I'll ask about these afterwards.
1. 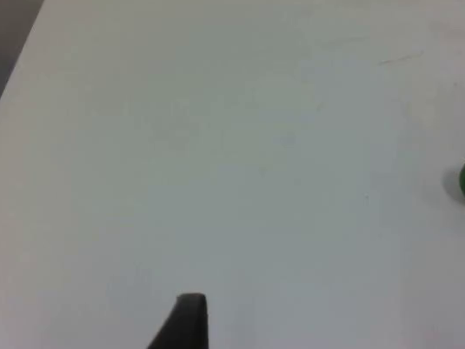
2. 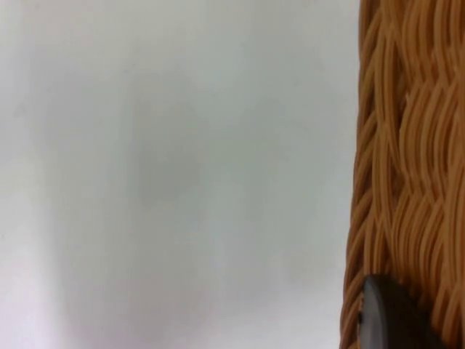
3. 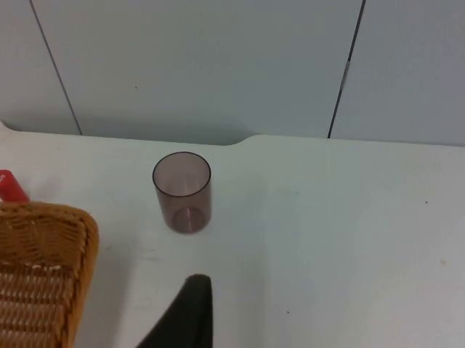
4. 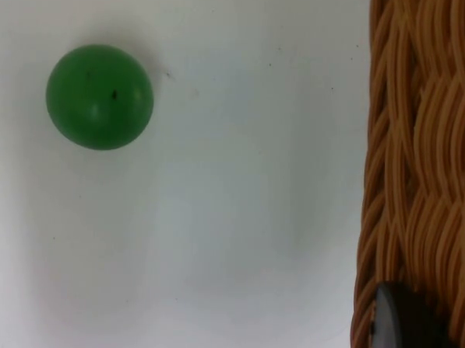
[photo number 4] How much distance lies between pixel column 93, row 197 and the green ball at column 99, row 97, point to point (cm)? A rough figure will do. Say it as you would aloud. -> Six centimetres.
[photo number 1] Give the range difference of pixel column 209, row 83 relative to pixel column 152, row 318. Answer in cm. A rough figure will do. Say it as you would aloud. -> Nineteen centimetres.
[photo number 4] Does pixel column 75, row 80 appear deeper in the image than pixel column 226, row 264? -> No.
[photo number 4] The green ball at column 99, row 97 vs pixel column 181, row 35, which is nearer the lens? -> The green ball at column 99, row 97.
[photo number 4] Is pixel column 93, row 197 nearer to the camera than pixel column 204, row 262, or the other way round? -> Pixel column 93, row 197.
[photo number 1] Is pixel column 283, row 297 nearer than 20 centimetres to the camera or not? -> No.
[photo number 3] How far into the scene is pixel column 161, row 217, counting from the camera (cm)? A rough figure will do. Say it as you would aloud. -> Sixty centimetres.
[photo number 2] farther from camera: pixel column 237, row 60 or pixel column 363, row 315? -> Pixel column 237, row 60.
